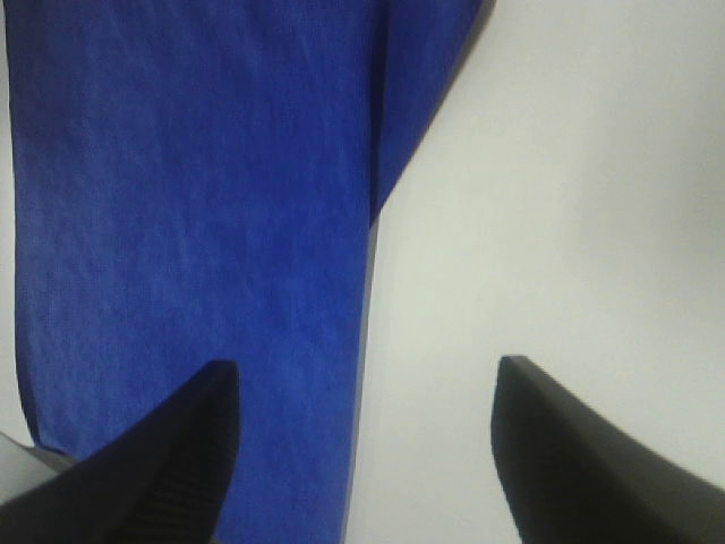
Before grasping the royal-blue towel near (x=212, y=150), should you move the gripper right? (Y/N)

N

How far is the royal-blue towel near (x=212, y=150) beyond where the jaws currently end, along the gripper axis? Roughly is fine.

9 in

